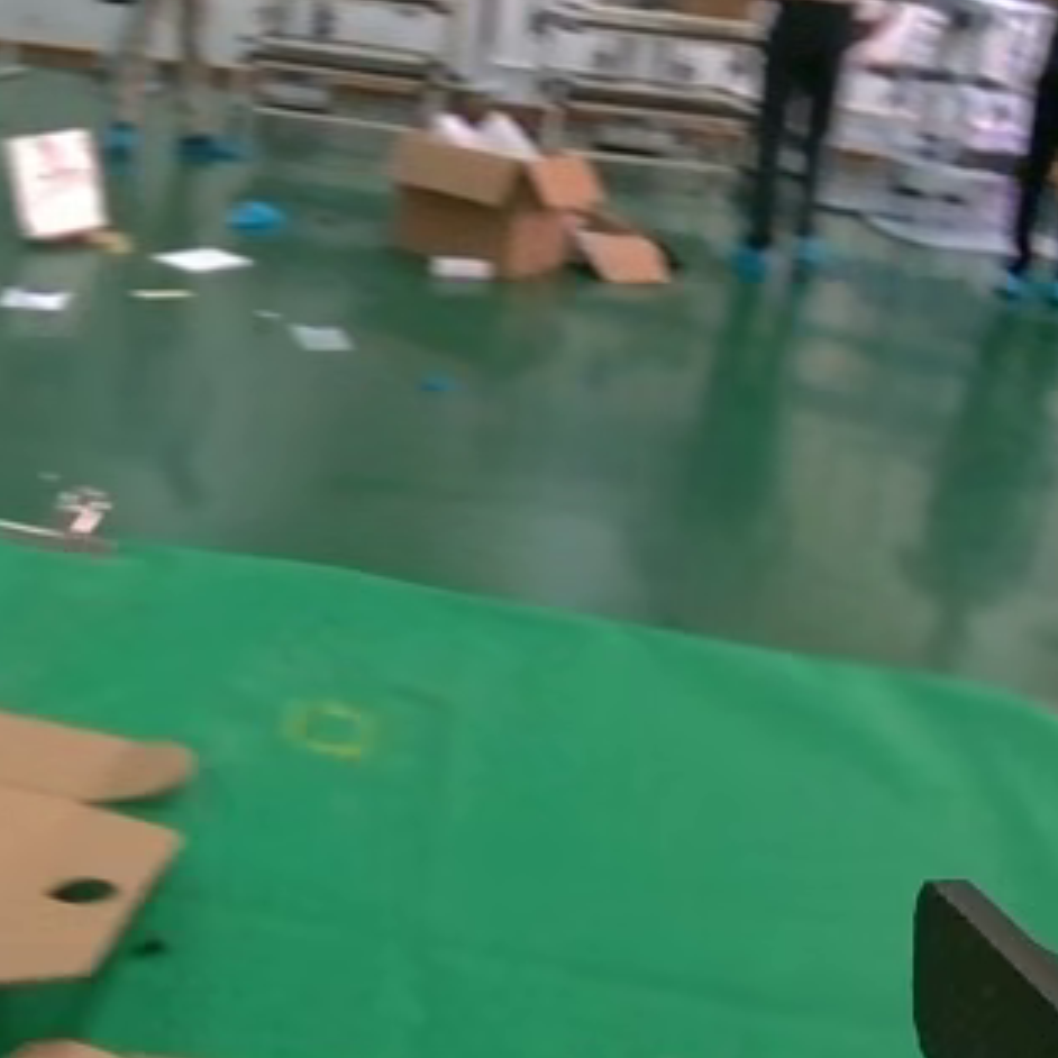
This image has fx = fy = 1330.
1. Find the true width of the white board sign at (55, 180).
0.313 m
